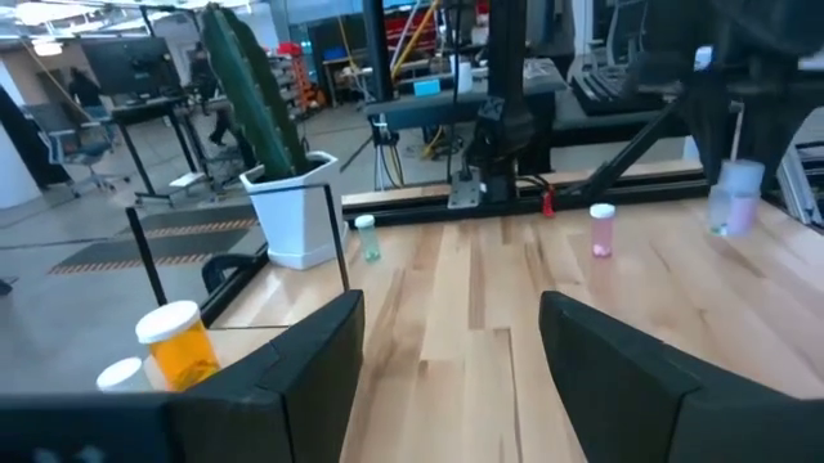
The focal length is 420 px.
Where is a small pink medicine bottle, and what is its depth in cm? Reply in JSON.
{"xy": [601, 211], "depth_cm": 49.8}
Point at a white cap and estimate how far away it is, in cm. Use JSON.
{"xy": [170, 319], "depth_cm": 32.3}
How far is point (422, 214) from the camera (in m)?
0.69
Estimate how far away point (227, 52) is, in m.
0.51
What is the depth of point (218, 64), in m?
0.52
